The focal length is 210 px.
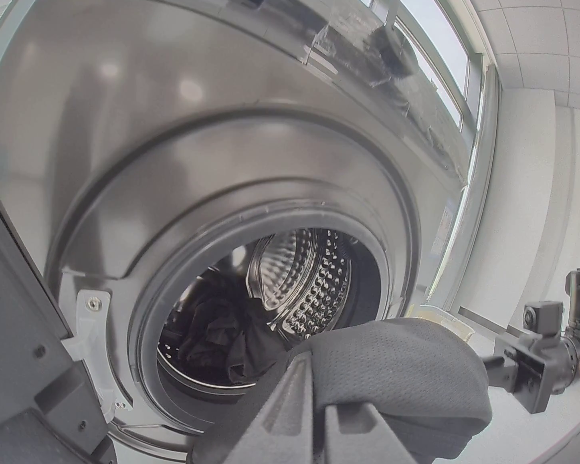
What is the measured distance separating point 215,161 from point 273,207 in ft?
0.17

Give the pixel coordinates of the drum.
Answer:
(306, 274)

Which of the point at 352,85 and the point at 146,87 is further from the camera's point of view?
the point at 352,85

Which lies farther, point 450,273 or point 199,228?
point 450,273

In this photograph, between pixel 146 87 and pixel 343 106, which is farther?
pixel 343 106

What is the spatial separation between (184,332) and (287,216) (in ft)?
1.53

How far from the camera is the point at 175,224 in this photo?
0.13m

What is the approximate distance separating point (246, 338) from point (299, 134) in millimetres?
352

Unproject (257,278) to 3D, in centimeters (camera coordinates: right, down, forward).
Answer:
(-7.9, 11.1, 49.6)

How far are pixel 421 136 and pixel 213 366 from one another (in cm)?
49.8

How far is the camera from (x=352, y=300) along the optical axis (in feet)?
1.10

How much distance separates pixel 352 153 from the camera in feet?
0.60

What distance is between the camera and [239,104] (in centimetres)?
12.2

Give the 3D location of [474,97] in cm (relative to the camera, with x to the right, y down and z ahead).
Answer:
(182.1, -143.0, 141.6)

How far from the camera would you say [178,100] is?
0.10 m

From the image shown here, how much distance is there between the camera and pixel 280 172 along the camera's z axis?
0.16 metres

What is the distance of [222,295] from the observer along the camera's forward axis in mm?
459

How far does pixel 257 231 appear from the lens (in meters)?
0.15
